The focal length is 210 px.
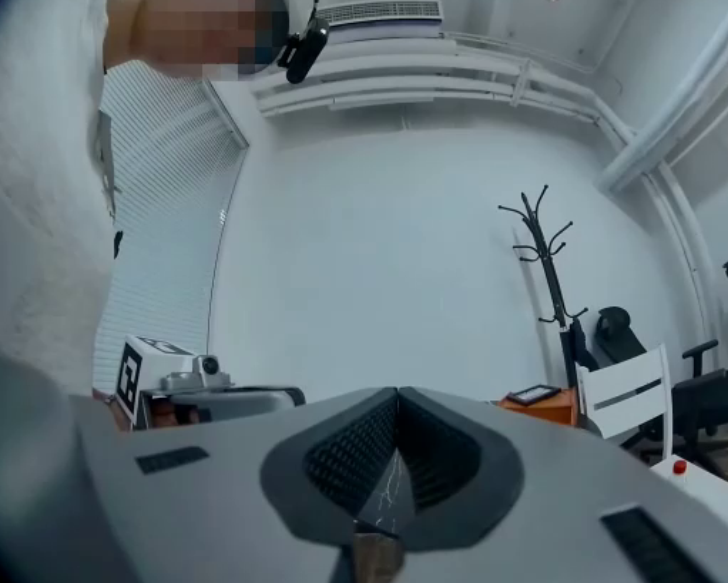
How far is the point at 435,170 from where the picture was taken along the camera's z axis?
1300mm

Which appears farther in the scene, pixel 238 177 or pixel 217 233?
pixel 238 177

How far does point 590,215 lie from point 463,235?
1.135m

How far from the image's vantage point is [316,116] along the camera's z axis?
5.447 feet

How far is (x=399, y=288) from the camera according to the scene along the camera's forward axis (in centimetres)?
113.6

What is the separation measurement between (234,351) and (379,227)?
1055 millimetres

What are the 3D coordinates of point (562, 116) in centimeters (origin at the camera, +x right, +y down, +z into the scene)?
(209.7, -196.1, 131.0)

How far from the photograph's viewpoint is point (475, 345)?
3.260 ft

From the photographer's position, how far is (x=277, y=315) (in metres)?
1.211

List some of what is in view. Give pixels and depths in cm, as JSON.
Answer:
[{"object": "coat stand", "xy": [550, 264], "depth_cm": 82.3}]

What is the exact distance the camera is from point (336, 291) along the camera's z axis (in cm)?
118.8

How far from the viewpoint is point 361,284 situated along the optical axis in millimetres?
1176

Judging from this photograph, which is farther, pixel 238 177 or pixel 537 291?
pixel 238 177

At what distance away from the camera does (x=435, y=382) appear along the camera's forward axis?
98.7 cm

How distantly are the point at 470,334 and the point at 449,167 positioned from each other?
113.9 cm

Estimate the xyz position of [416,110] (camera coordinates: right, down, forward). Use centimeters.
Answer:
(41.1, -161.0, 151.0)

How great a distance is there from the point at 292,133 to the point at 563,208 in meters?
2.300

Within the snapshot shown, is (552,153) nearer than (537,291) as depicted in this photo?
No
